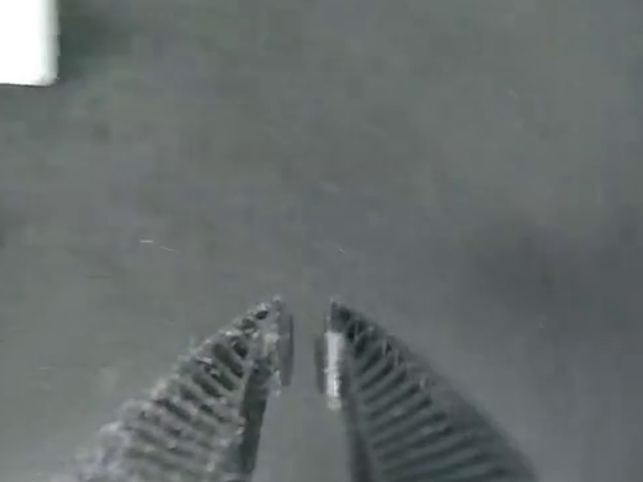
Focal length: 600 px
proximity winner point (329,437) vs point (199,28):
point (199,28)
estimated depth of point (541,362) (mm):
225
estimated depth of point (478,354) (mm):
222
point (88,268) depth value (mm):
207
